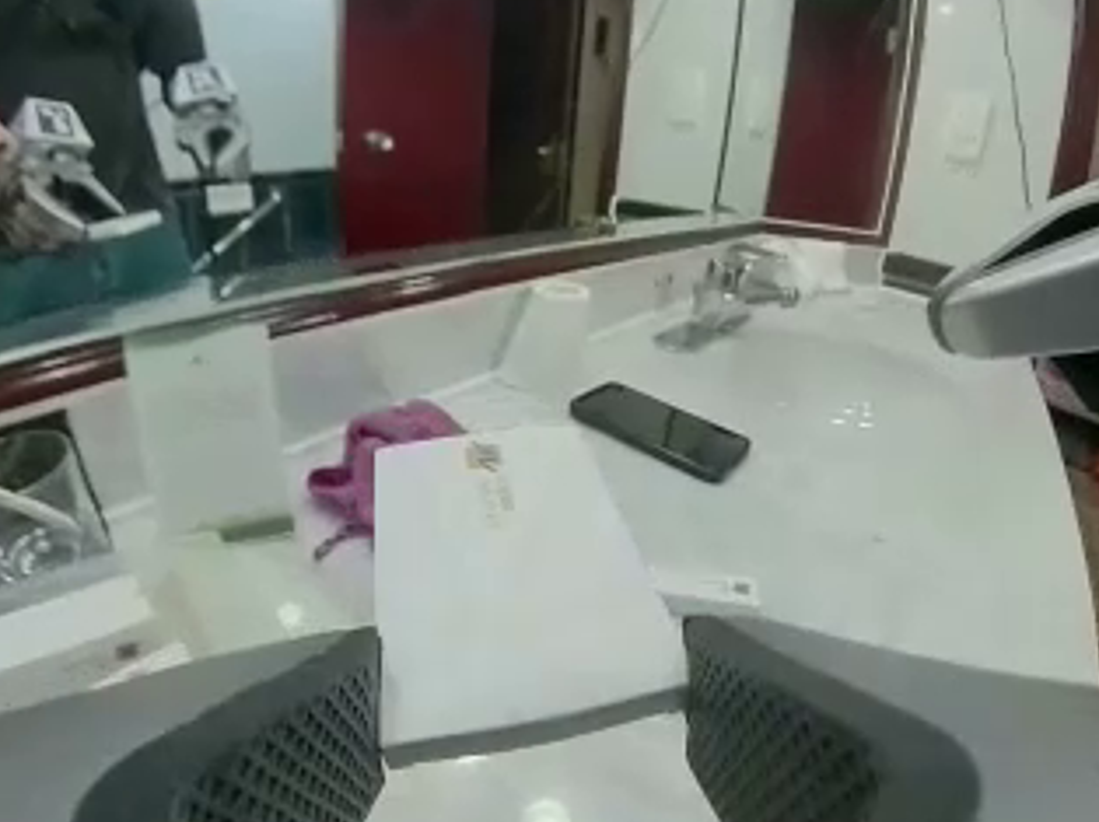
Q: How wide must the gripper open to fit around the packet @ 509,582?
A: It's about 6.4 cm across.
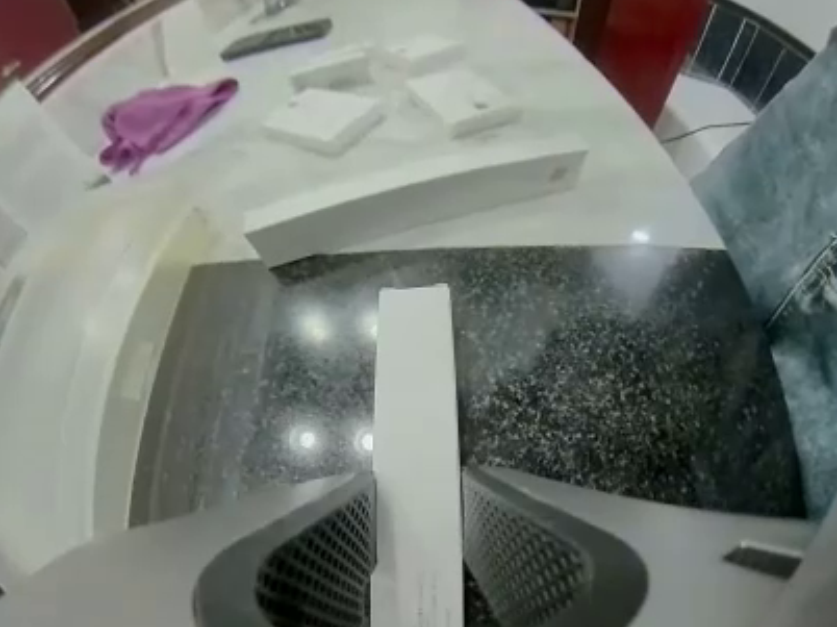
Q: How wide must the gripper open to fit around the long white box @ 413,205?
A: It's about 3.1 cm across.
